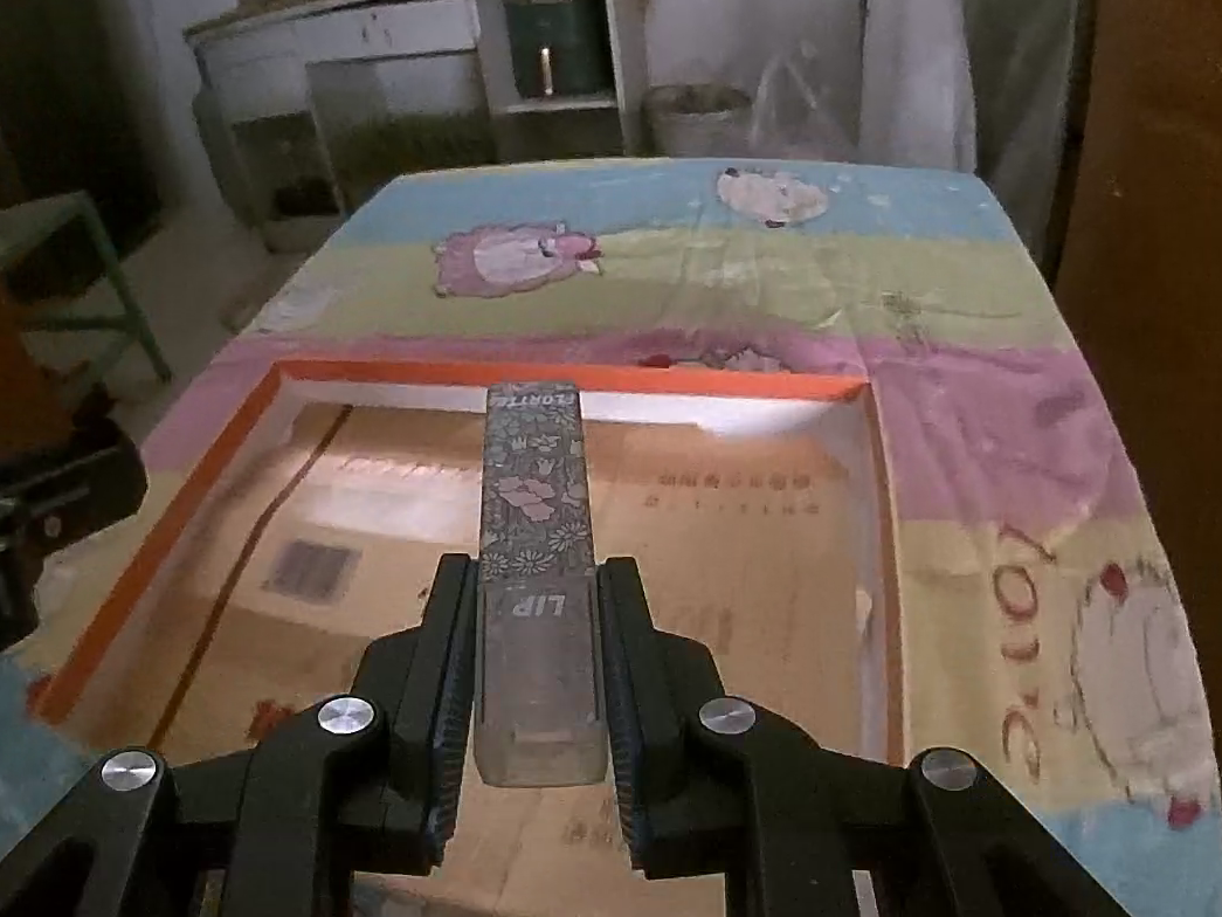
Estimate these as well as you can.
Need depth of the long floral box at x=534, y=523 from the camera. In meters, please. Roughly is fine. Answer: 0.12 meters
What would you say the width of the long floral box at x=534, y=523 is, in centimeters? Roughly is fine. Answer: 2 centimeters
